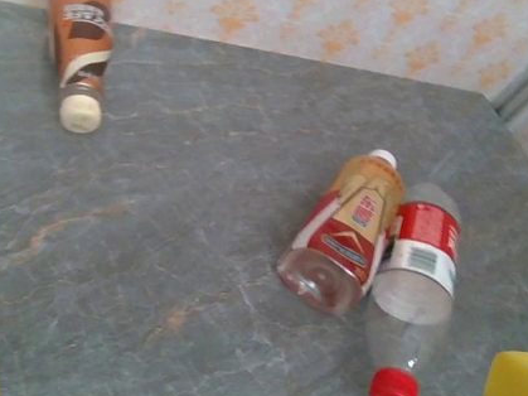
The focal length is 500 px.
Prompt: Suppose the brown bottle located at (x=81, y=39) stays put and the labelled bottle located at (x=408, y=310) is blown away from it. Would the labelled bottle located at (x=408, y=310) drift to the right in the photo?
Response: Yes

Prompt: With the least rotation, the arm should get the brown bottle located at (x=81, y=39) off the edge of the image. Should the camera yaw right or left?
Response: Right

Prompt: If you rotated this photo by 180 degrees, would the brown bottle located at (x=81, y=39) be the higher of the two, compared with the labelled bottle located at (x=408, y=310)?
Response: No

